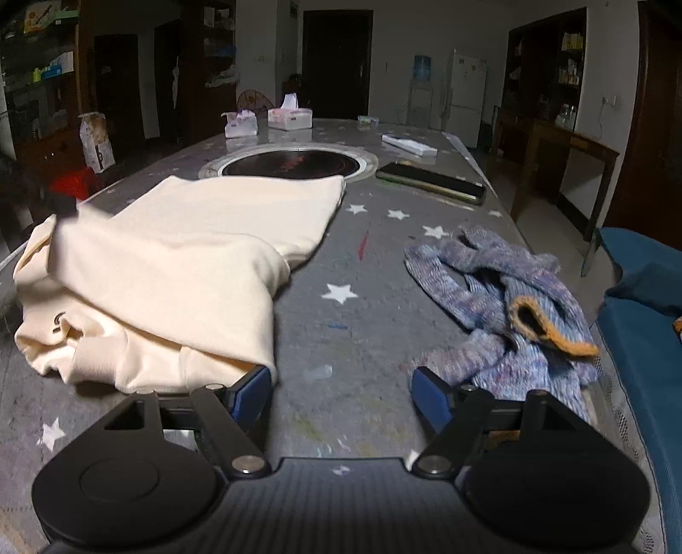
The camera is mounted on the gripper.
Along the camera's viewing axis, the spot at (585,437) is 5 cm out.
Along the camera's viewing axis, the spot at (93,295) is 17 cm out.
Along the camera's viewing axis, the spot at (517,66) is 305 cm out.
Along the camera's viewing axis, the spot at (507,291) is 18 cm out.
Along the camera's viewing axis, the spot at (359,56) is 372 cm out.
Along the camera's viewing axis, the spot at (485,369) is 16 cm out.
